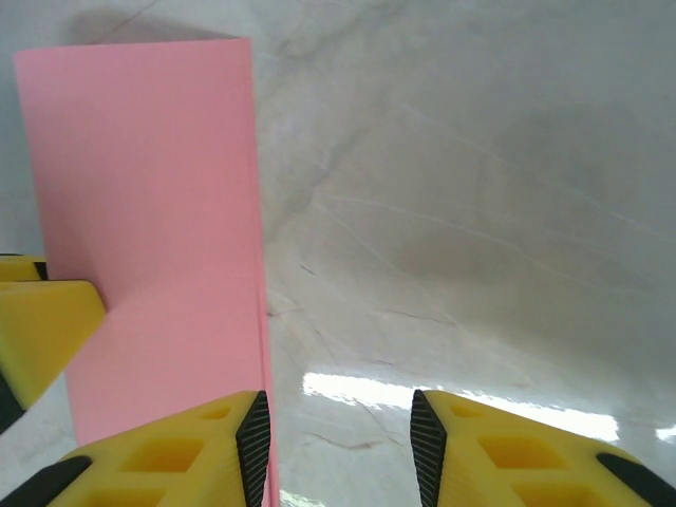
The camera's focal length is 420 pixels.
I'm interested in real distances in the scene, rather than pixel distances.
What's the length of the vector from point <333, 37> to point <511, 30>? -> 4.6 centimetres
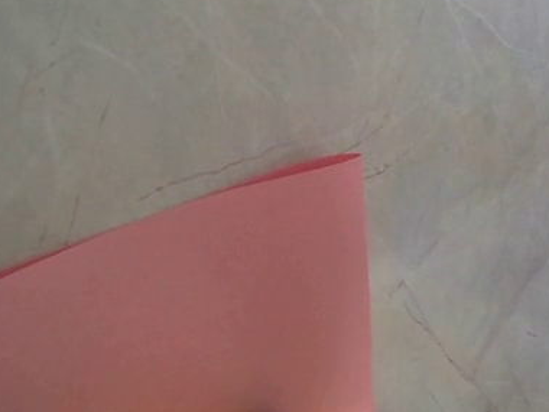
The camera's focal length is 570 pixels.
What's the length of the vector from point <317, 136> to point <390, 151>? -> 1.7 centimetres
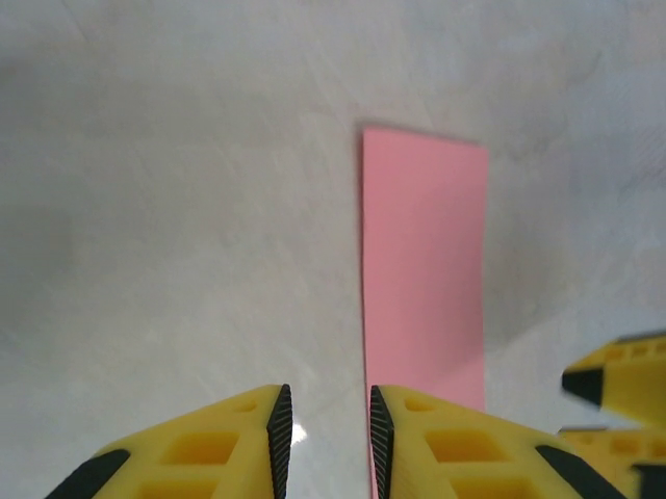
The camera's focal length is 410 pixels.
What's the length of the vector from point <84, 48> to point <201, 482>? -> 12.3 centimetres
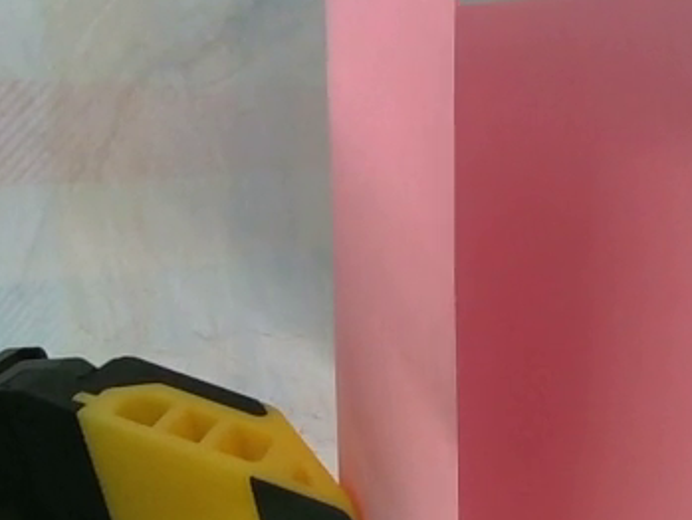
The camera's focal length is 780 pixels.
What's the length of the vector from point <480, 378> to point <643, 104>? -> 7.3 centimetres
